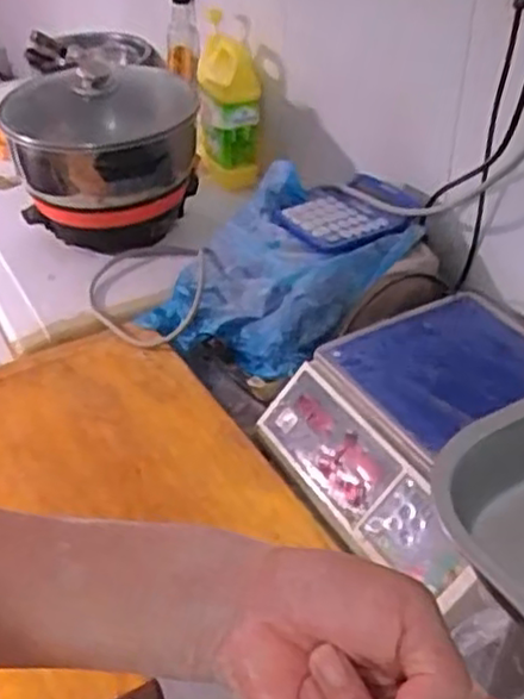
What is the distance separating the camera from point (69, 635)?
1.090 feet

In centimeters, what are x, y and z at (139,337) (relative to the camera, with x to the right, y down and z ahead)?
(-16.4, -1.4, 107.1)

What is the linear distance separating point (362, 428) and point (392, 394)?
0.049 m

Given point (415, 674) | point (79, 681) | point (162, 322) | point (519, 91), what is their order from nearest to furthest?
point (415, 674) → point (79, 681) → point (519, 91) → point (162, 322)

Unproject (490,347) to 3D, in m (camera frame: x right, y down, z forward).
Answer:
(0.256, 0.000, 0.924)

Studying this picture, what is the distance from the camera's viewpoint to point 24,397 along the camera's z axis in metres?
0.991

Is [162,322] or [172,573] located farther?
[162,322]

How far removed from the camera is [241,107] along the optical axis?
4.451 ft

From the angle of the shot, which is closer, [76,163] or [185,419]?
[185,419]

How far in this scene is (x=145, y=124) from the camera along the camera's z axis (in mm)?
1341

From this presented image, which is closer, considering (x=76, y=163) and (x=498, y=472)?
(x=498, y=472)

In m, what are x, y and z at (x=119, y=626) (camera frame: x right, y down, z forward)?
(-0.062, 0.121, 0.333)

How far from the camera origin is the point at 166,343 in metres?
1.080

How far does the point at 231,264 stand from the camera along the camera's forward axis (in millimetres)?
1055

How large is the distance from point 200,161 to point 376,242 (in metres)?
0.550

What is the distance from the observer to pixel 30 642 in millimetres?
334

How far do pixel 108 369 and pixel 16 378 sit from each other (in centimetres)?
12.0

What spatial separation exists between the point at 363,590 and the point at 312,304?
0.676m

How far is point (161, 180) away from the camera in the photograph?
3.891 feet

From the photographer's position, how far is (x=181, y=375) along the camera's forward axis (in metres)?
1.006

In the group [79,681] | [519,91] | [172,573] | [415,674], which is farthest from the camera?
[519,91]

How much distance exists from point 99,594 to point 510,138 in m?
0.733

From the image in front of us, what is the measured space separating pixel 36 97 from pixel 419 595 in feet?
3.718
